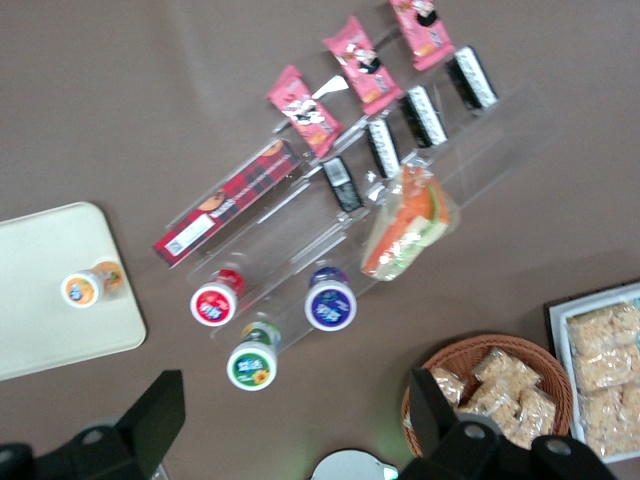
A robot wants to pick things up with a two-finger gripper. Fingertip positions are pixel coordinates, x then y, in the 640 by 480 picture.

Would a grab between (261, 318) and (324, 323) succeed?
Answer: No

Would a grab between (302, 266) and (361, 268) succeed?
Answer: No

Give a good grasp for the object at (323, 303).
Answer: [[298, 300], [362, 295]]

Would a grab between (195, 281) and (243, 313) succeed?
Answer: Yes

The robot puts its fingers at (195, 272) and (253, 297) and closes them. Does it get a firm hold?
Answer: Yes

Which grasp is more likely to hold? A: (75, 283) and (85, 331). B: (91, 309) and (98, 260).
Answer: B

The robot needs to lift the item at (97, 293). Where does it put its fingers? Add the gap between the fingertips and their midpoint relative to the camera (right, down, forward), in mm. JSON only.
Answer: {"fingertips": [[77, 264], [105, 303]], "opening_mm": 74, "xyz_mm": [-365, 69, 600]}

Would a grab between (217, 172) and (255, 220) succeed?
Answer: Yes

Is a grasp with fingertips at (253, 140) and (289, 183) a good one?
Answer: No

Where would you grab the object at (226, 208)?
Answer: [[214, 185], [243, 220]]

